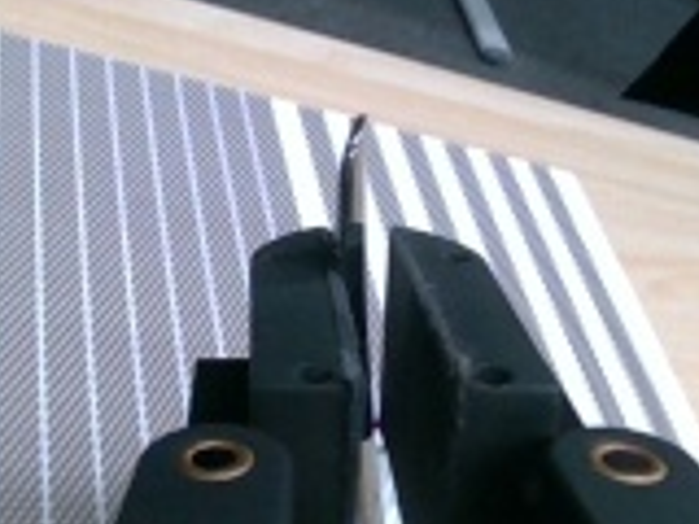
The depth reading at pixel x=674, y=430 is 34.7 centimetres.
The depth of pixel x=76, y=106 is 30.1 centimetres.
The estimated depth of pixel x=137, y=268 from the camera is 27.1 centimetres.
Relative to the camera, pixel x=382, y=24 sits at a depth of 187.0 centimetres.
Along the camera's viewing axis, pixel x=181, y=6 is 36.6 centimetres out.
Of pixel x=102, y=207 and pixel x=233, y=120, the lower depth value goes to pixel x=102, y=207.
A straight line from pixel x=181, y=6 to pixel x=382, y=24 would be 155.4 centimetres long.
